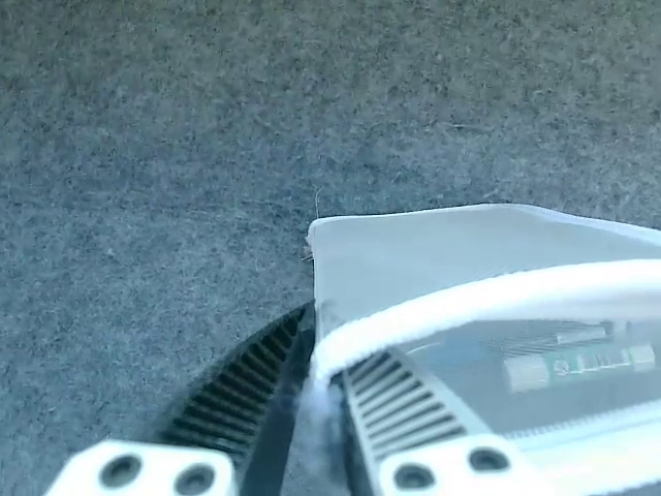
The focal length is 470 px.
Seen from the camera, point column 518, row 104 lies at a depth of 28 centimetres.
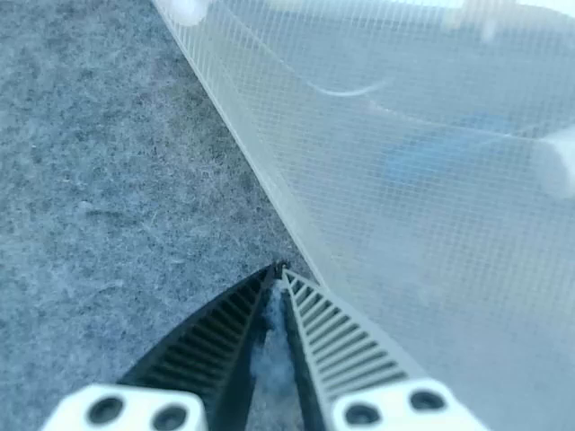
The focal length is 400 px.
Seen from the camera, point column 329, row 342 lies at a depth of 10 centimetres.
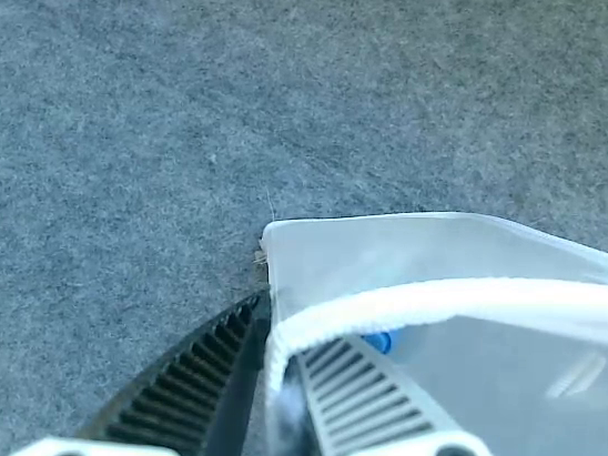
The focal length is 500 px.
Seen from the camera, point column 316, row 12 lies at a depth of 27 centimetres.
